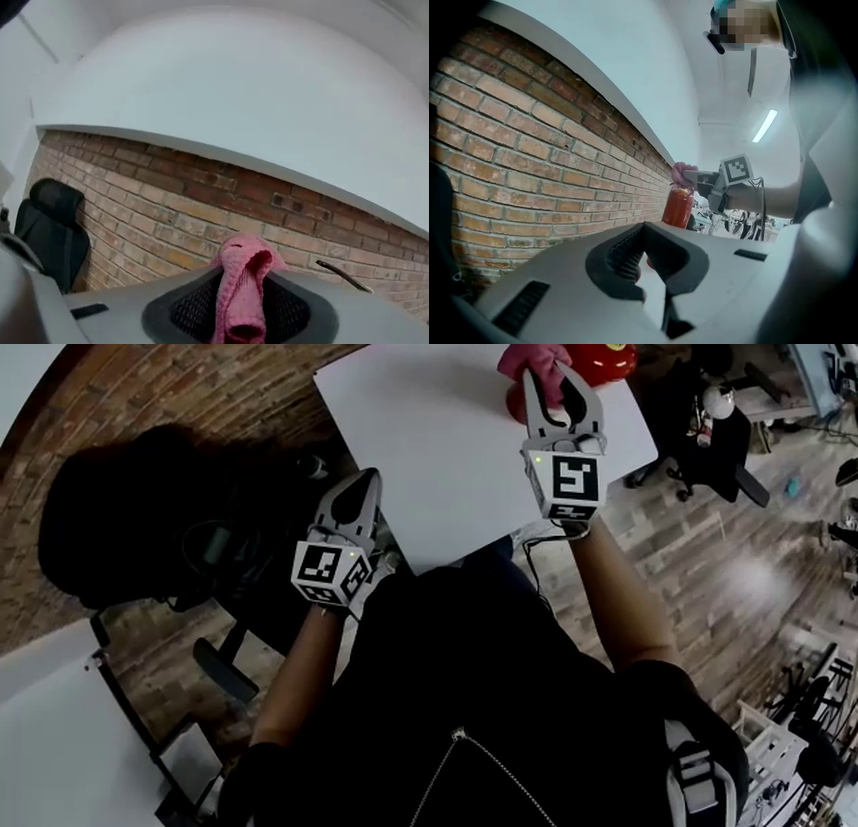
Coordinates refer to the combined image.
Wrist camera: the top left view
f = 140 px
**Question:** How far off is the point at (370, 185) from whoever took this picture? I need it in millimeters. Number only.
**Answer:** 265

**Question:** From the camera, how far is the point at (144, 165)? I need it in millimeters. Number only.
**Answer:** 580

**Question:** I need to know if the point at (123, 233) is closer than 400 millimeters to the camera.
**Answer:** No.

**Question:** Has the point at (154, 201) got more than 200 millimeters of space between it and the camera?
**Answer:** Yes.

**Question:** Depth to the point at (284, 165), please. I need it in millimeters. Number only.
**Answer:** 333

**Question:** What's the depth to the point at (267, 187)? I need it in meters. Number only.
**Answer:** 0.460

